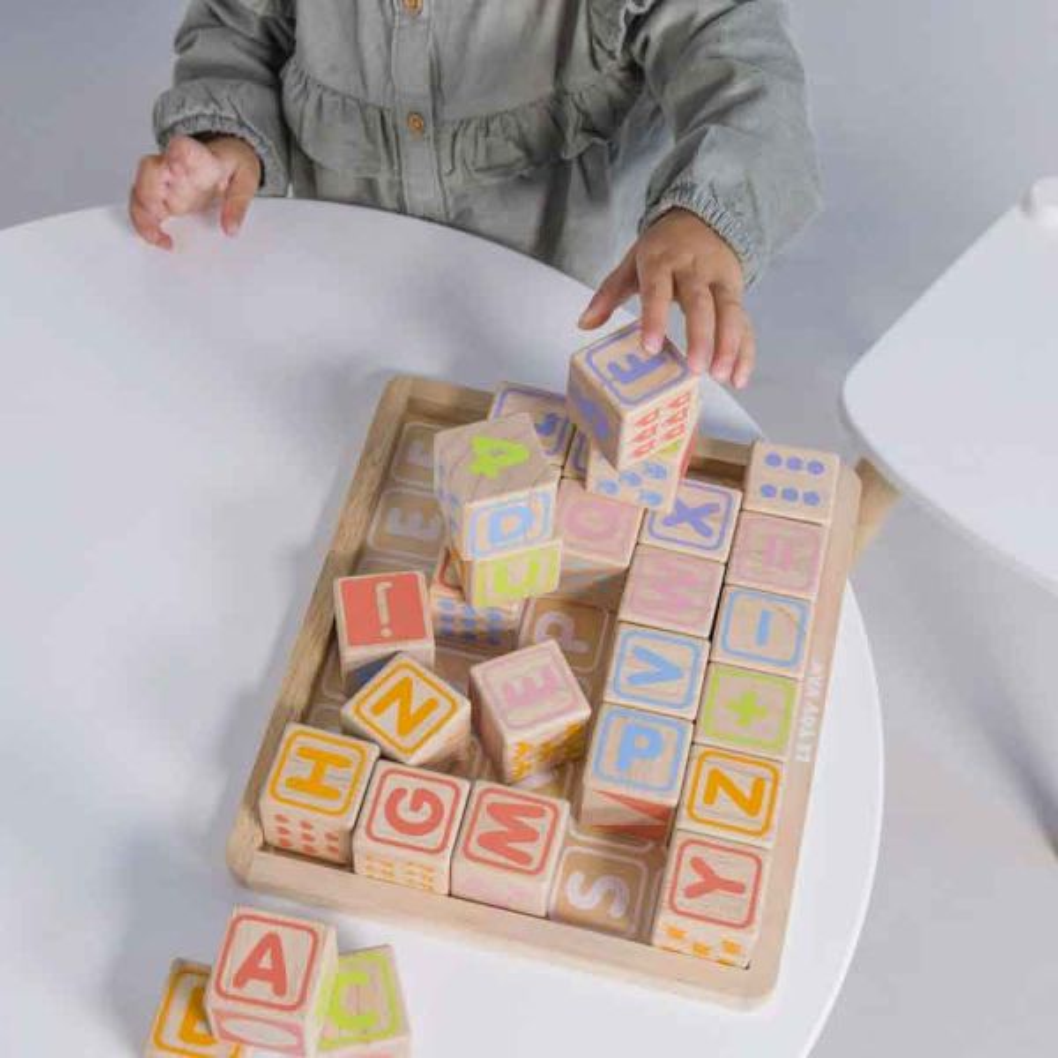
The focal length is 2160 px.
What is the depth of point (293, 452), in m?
1.04
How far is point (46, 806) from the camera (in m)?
0.93
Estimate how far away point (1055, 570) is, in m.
1.09
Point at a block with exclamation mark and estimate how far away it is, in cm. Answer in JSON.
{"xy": [381, 621], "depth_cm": 94.2}
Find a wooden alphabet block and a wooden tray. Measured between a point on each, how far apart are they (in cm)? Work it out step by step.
Wooden alphabet block: at (529, 711), depth ≈ 91.0 cm
Wooden tray: at (482, 916), depth ≈ 88.8 cm
Offset across the image ≈ 8.5 cm
Depth offset = 91.0 - 88.8 = 2.2 cm
Distance = √(offset across the image² + depth offset²) = √(8.5² + 2.2²) = 8.8 cm
